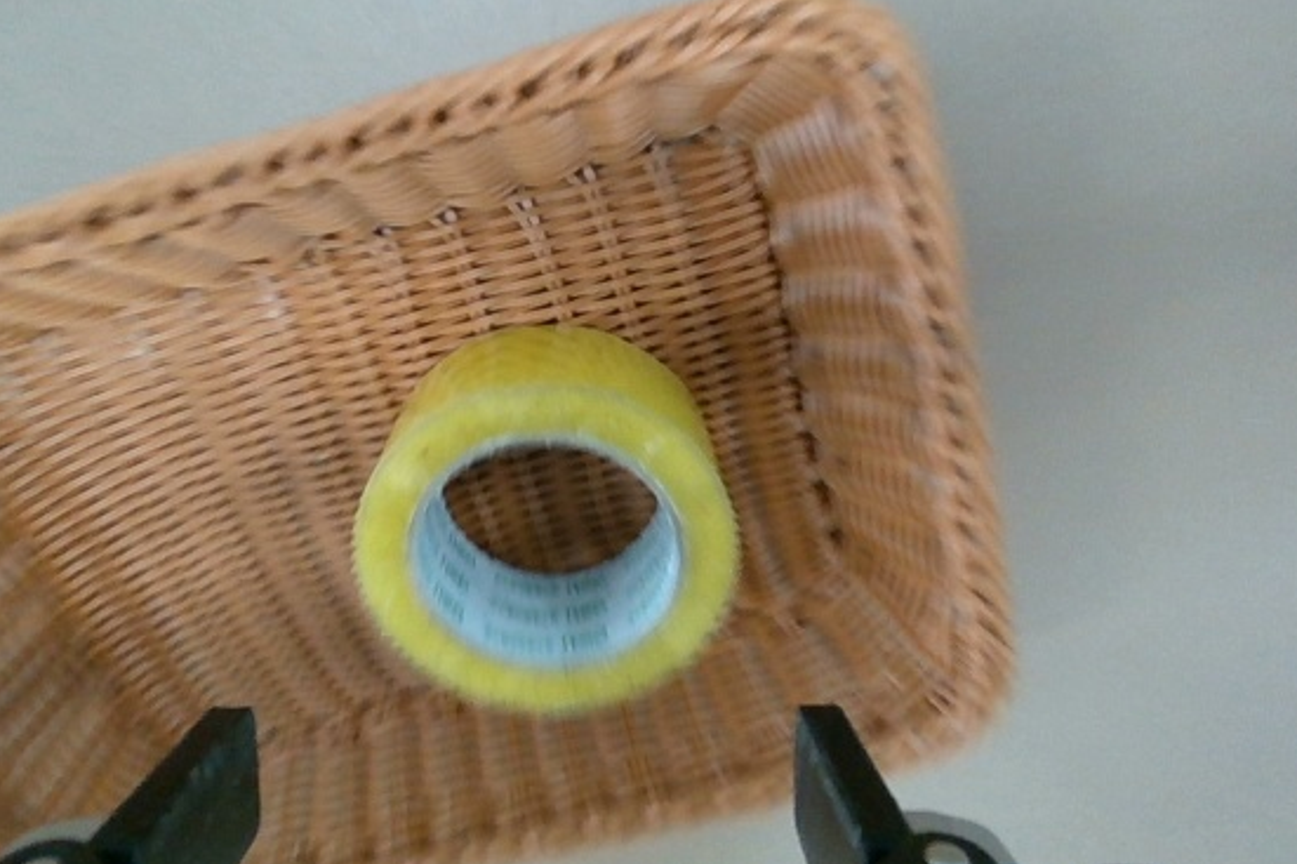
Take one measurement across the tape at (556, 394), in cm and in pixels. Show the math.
Real size ≈ 10.9 cm
Edge pixels: (386, 443), (725, 607)
Apparent size = √((725 - 386)² + (607 - 443)²) = 377 px
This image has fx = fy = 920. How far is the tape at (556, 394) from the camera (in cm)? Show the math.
Distance from the camera = focal length · real size / apparent size = 920 · 10.9 / 377 = 26.6 cm
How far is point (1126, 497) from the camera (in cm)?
33.2
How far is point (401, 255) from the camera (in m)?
0.28
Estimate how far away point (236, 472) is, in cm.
30.7
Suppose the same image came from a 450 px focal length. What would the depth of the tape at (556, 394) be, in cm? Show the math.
Distance from the camera = focal length · real size / apparent size = 450 · 10.9 / 377 = 13.0 cm
